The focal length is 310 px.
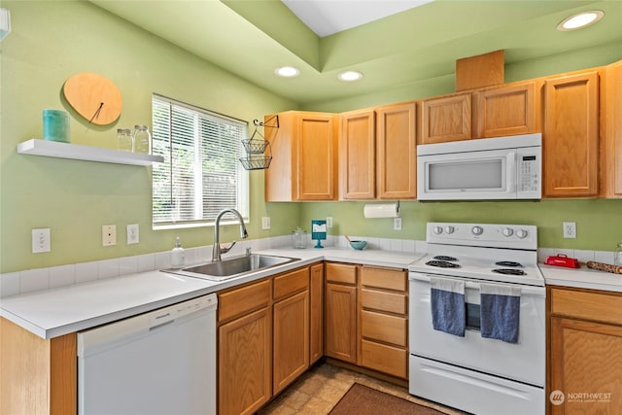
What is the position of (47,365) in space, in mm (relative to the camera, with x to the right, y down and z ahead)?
(-894, 536, 1054)

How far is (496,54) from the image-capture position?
86.4 inches

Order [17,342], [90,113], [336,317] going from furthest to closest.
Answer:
[336,317] > [90,113] > [17,342]

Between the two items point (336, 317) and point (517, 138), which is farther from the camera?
point (336, 317)

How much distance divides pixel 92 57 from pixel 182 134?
2.18ft

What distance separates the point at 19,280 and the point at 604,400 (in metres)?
3.01

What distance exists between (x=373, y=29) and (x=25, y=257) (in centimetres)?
254

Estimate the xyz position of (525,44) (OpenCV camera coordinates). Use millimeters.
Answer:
(1441, -1098, 2092)

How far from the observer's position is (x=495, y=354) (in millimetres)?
1876

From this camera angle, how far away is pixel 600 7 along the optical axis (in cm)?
169

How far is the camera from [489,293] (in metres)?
1.86

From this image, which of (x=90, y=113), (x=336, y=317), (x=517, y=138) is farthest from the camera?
(x=336, y=317)

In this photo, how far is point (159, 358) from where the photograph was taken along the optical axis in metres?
1.35

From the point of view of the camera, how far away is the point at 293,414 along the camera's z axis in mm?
1962

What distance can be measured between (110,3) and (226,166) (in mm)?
1266

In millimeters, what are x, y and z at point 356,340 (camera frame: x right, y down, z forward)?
(352, 1037, 2424)

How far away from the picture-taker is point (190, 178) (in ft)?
7.57

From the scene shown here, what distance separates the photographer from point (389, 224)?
290 centimetres

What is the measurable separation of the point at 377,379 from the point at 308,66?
2477mm

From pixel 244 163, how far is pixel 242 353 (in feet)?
5.12

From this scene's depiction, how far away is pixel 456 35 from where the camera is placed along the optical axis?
2.01m

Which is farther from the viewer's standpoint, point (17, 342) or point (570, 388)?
point (570, 388)
